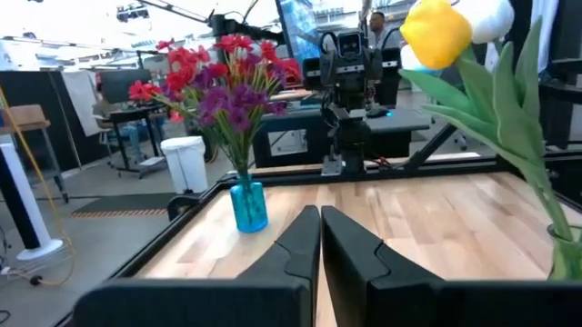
Q: To put a marker next to the yellow bud at <435, 28> on the side farthest from the blue vase at <247, 195>, should it go on the right or left of the yellow bud at <435, 28> in the photo?
[A] right
[B] left
A: [A] right
Q: Going by the picture, should the yellow bud at <435, 28> be shifted right or left to make it less off-centre?
[A] right
[B] left
A: [B] left
Q: If you swept your eyes down from the top edge of the picture, which of the blue vase at <247, 195> or the yellow bud at <435, 28> would you come to first?
[A] the yellow bud
[B] the blue vase
A: [A] the yellow bud
